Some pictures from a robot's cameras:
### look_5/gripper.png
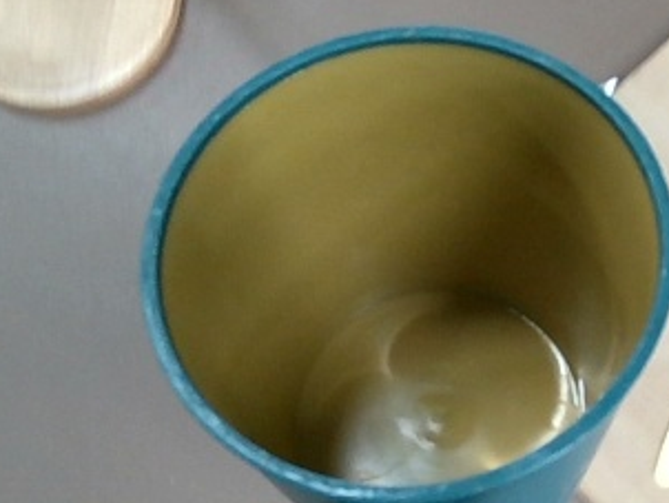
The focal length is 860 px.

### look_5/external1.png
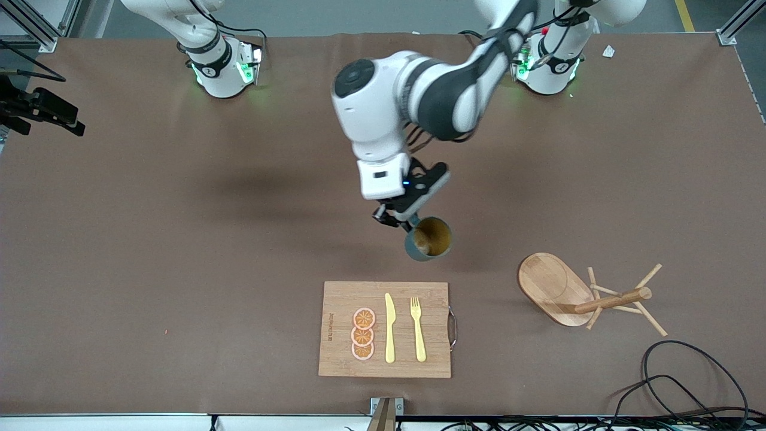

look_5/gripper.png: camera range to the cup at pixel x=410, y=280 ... 8.6 inches
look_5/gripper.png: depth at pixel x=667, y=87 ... 18.1 inches
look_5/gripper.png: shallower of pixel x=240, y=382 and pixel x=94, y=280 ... pixel x=240, y=382
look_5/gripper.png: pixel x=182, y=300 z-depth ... 5.7 inches
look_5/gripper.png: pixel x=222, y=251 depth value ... 6.3 inches
